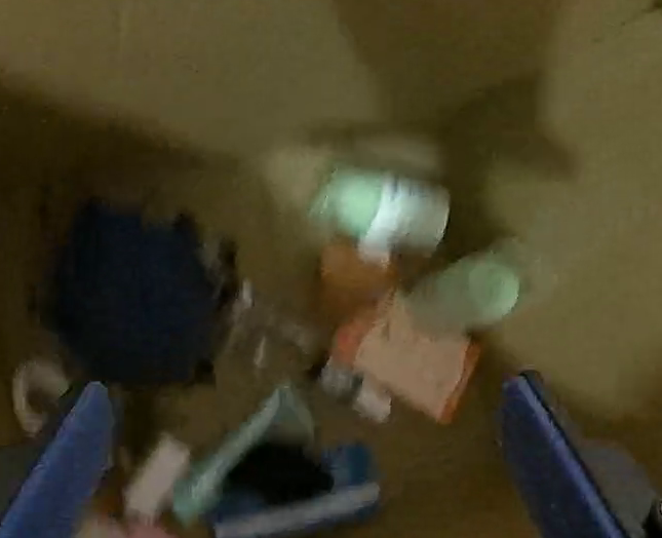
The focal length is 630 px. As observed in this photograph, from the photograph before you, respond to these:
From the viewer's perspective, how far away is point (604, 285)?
0.340 m

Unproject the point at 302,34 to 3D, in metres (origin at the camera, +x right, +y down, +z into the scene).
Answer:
(-0.012, -0.098, 0.251)

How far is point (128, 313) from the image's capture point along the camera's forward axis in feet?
1.205

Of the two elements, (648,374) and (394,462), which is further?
(394,462)

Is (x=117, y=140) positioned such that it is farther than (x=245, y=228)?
No

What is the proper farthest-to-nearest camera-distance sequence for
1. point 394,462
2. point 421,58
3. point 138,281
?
point 394,462, point 138,281, point 421,58

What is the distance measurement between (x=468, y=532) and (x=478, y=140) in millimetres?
261

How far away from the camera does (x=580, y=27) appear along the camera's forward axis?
29.3 centimetres

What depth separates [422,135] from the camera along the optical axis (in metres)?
0.460

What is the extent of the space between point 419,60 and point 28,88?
19.2 centimetres

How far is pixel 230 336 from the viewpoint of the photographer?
41.1 cm

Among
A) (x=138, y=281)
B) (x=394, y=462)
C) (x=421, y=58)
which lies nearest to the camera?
(x=421, y=58)

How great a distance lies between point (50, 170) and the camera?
0.351 metres

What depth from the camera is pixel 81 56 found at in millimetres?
219

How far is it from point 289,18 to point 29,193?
0.227m

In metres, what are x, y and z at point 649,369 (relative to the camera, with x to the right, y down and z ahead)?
(0.176, 0.057, 0.315)

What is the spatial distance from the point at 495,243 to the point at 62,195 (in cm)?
29.2

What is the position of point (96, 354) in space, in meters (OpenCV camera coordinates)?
(-0.142, 0.054, 0.365)

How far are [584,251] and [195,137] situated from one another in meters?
0.236

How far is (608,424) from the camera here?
35.6 centimetres

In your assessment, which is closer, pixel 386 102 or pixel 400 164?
pixel 386 102

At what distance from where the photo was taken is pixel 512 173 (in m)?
0.396

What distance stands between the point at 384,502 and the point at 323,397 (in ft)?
0.305
